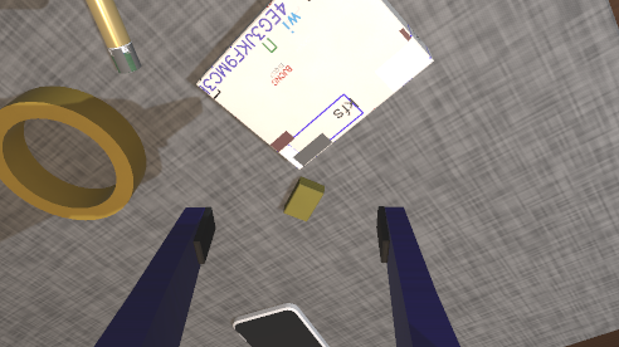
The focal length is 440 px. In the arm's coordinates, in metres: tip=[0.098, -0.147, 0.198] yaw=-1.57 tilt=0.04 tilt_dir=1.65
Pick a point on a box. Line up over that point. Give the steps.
Box: at (316, 58)
Spot straight below the gripper: (323, 39)
Offset right in the image ≈ -0.004 m
Offset up in the image ≈ -0.011 m
Image right, in the arm's axes = (cos(yaw), sin(yaw)) = (cos(-1.57), sin(-1.57)) = (0.001, -1.000)
Image up, in the arm's axes = (-sin(yaw), cos(yaw)) = (1.000, 0.001)
Move = offset right × image right + offset up × image up = -0.004 × (0.001, -1.000) + (-0.011) × (1.000, 0.001) = (-0.011, 0.004) m
New position = tip + move = (0.098, -0.147) + (-0.011, 0.004) = (0.087, -0.143) m
Distance to move = √((-0.011)² + 0.004²) = 0.012 m
Lined up before the move (within 0.02 m)? 0.012 < 0.02, so yes
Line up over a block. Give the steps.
Block: at (303, 199)
Spot straight below the gripper: (323, 39)
Offset right in the image ≈ -0.016 m
Offset up in the image ≈ -0.126 m
Image right, in the arm's axes = (cos(yaw), sin(yaw)) = (cos(-1.57), sin(-1.57)) = (0.001, -1.000)
Image up, in the arm's axes = (-sin(yaw), cos(yaw)) = (1.000, 0.001)
Move = offset right × image right + offset up × image up = -0.016 × (0.001, -1.000) + (-0.126) × (1.000, 0.001) = (-0.126, 0.016) m
New position = tip + move = (0.098, -0.147) + (-0.126, 0.016) = (-0.028, -0.131) m
Distance to move = √((-0.126)² + 0.016²) = 0.127 m
Lined up before the move (within 0.02 m)? 0.127 ≥ 0.02, so no
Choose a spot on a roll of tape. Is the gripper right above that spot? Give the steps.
Roll of tape: at (44, 184)
Spot straight below the gripper: (323, 39)
Offset right in the image ≈ -0.212 m
Offset up in the image ≈ -0.116 m
Image right, in the arm's axes = (cos(yaw), sin(yaw)) = (cos(-1.57), sin(-1.57)) = (0.001, -1.000)
Image up, in the arm's axes = (-sin(yaw), cos(yaw)) = (1.000, 0.001)
Move = offset right × image right + offset up × image up = -0.212 × (0.001, -1.000) + (-0.116) × (1.000, 0.001) = (-0.116, 0.212) m
New position = tip + move = (0.098, -0.147) + (-0.116, 0.212) = (-0.018, 0.065) m
Distance to move = √((-0.116)² + 0.212²) = 0.242 m
Lined up (within 0.02 m)? 0.242 ≥ 0.02, so no
